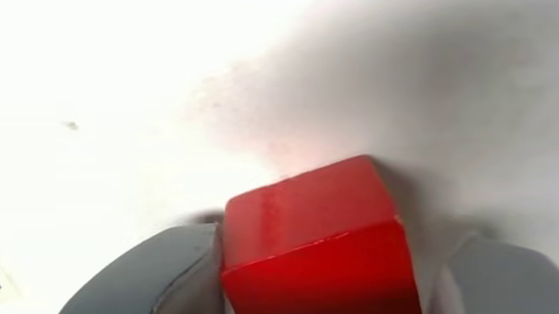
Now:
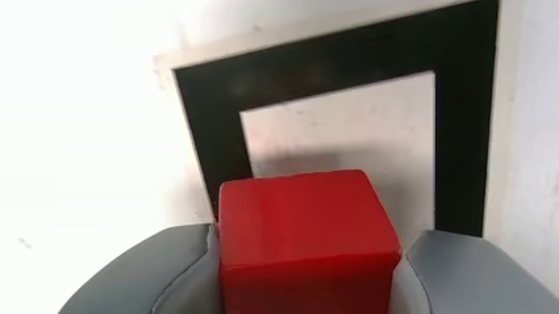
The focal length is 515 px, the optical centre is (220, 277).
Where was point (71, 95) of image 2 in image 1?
out of view
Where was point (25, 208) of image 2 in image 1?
out of view
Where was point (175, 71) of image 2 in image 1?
out of view
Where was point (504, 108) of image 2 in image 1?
out of view
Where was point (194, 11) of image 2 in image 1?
out of view
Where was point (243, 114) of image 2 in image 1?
out of view
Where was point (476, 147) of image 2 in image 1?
out of view
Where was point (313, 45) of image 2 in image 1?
out of view
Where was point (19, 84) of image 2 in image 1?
out of view
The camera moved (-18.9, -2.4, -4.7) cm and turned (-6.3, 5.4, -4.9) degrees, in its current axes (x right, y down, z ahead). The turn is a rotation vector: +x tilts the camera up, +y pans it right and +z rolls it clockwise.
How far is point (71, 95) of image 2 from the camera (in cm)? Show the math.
In image 1: out of view, so can't triangulate
Depth: about 16.7 cm
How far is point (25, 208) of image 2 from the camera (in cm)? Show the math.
In image 1: out of view, so can't triangulate
Depth: about 19.3 cm
